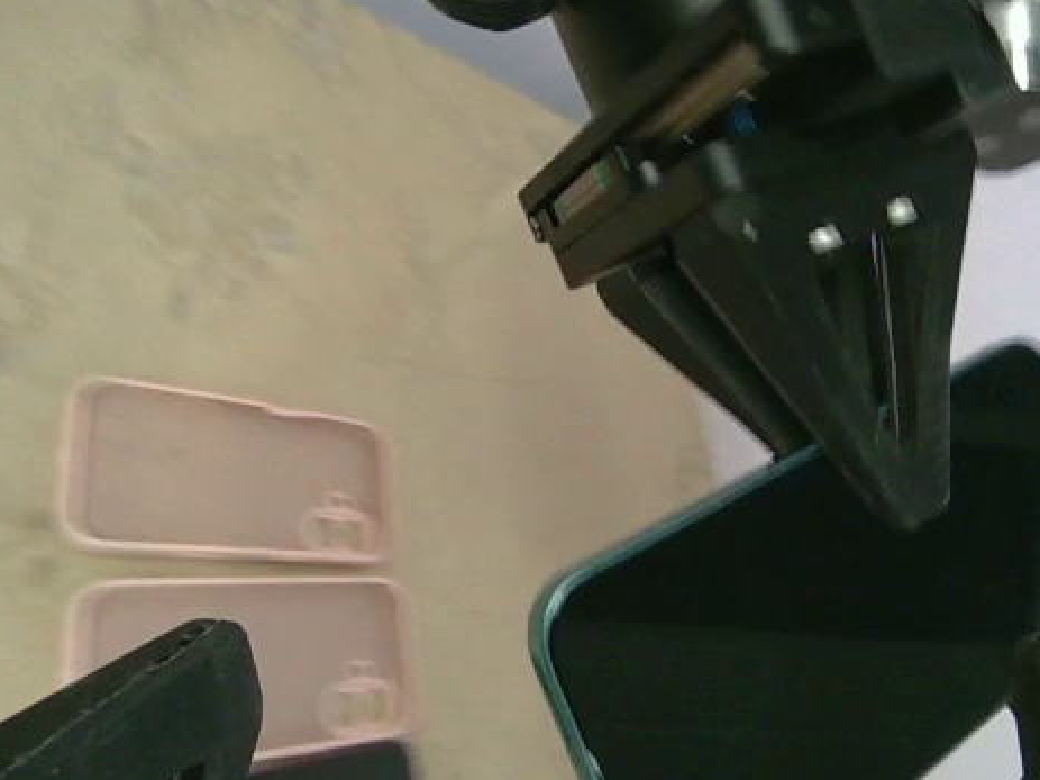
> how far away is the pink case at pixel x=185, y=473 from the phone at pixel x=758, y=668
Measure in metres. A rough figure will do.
0.32m
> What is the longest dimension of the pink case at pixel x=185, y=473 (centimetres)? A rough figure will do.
Looks like 16cm.
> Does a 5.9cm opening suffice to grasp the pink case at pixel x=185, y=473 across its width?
No.
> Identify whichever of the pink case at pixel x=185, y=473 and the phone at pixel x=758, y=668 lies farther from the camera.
The more distant is the pink case.
